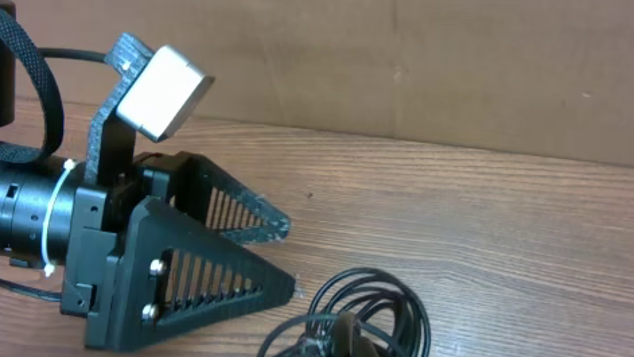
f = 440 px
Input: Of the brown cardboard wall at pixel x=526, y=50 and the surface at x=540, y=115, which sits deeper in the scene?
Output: surface at x=540, y=115
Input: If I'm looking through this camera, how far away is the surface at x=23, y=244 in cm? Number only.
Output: 21.5
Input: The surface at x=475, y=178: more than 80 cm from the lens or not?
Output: no
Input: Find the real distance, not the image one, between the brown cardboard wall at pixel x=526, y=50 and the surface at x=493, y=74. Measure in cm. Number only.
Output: 4.3
